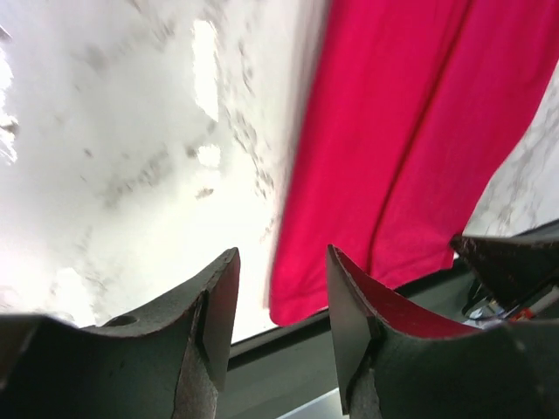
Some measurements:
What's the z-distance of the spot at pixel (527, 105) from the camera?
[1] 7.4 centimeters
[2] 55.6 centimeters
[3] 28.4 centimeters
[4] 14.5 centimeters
3

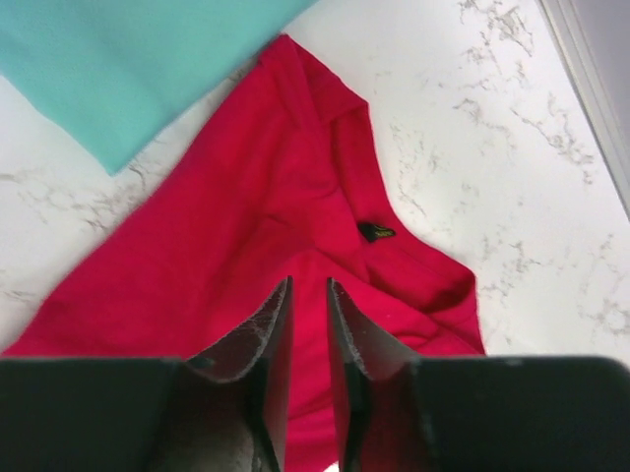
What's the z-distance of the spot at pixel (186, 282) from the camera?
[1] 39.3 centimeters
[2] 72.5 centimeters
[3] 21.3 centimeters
3

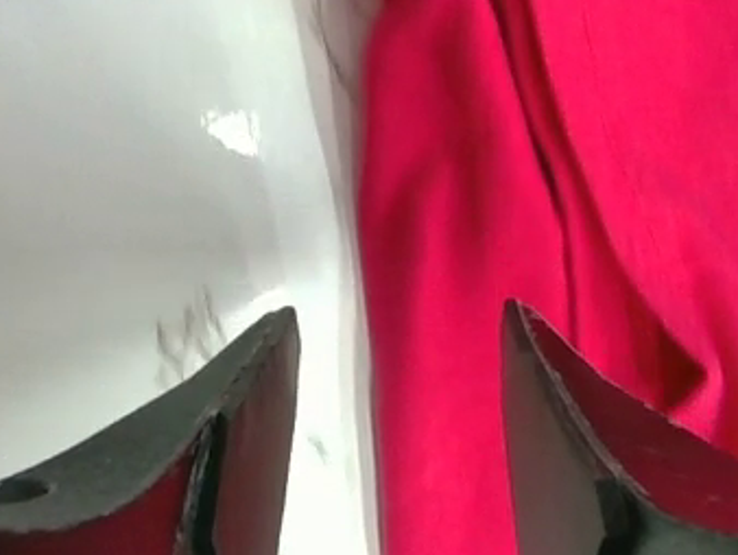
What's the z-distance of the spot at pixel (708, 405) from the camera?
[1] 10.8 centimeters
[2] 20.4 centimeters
2

